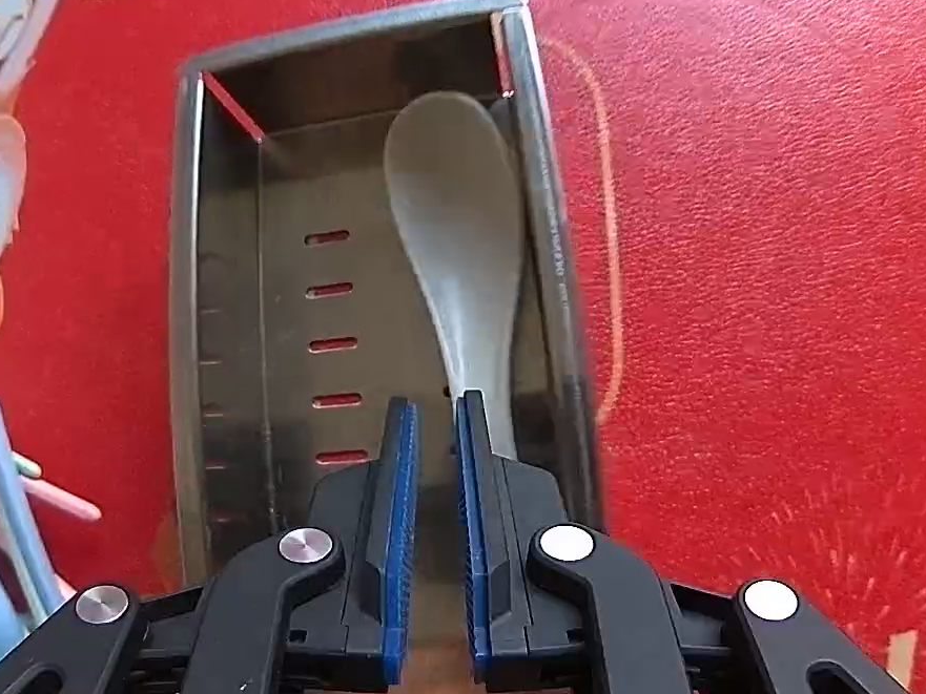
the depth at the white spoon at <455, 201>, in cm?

17.1 centimetres.

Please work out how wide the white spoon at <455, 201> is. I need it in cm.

2.7 centimetres.

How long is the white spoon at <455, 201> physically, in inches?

3.1 inches.

